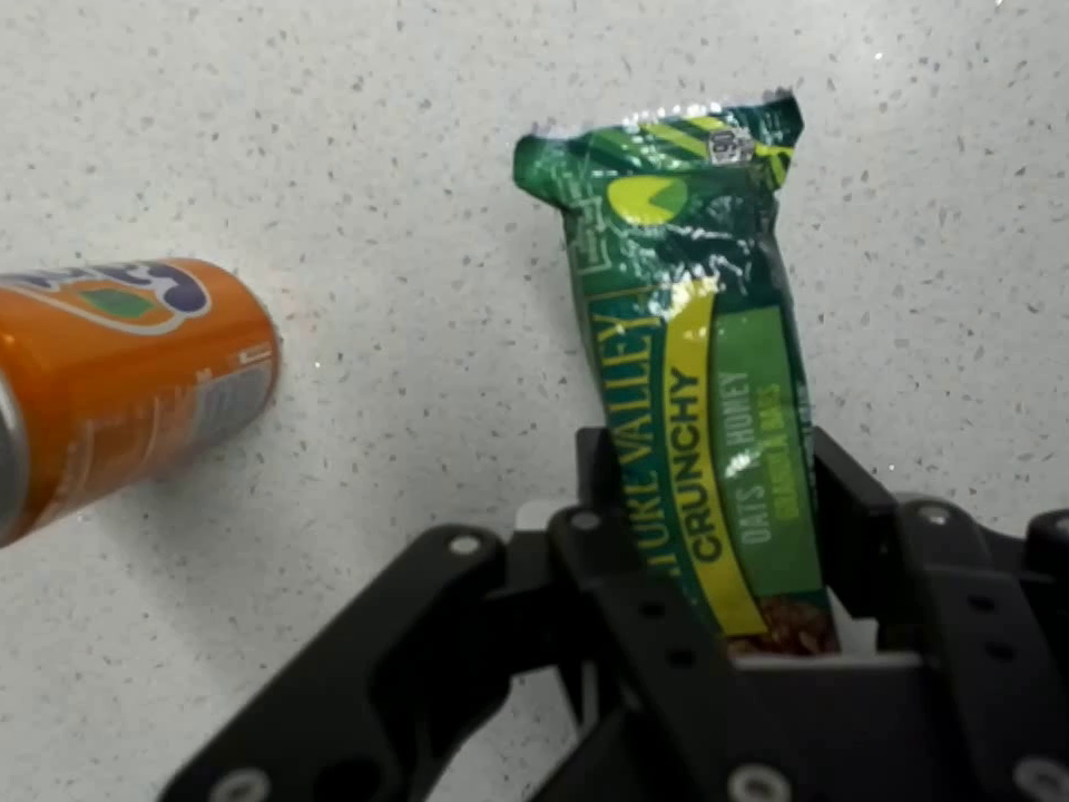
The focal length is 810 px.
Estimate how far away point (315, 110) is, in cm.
23.5
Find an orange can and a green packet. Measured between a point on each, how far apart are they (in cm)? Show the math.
Orange can: at (37, 382), depth ≈ 15.8 cm
Green packet: at (660, 185), depth ≈ 14.2 cm
Gap in the image plane ≈ 12.4 cm
Depth gap = 15.8 − 14.2 = 1.6 cm
Straight-line distance = √(gap in the image plane² + depth gap²) = √(12.4² + 1.6²) = 12.5 cm
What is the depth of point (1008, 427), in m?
0.227
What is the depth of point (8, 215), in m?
0.255
